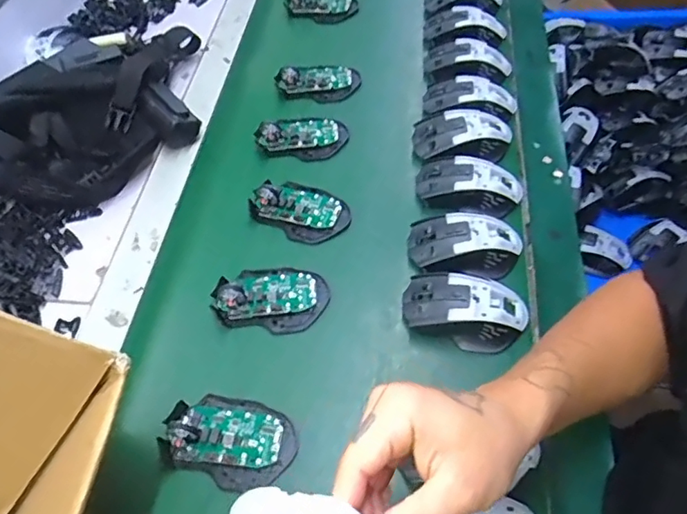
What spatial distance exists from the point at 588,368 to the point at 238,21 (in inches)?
30.02

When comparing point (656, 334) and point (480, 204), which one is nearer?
point (656, 334)

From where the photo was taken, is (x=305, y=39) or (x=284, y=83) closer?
(x=284, y=83)

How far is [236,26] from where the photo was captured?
2.788 ft

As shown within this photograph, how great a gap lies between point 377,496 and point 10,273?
18.90 inches

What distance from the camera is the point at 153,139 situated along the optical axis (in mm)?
660

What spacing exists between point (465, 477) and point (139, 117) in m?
0.586

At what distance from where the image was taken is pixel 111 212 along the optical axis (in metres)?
0.636

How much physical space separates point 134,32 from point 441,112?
53.6 centimetres

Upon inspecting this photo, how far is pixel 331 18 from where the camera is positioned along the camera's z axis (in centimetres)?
83.3

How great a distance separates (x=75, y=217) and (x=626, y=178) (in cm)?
78.0

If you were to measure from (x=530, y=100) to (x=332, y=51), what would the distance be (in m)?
0.297

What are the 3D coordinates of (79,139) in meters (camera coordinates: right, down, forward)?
(-0.321, -0.144, 0.648)

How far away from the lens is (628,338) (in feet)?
1.197

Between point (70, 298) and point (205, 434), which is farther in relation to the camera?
point (70, 298)

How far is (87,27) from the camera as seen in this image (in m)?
0.843

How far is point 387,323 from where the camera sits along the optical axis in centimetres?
52.0

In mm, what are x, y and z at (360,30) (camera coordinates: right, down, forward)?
(26, -345, 807)

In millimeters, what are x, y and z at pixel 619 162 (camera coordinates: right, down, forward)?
(431, -149, 825)

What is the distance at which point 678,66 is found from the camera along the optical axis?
822 millimetres

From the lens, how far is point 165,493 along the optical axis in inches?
17.62

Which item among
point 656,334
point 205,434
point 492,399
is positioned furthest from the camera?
point 205,434

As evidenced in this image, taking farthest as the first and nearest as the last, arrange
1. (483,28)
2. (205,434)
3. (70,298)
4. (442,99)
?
1. (483,28)
2. (442,99)
3. (70,298)
4. (205,434)
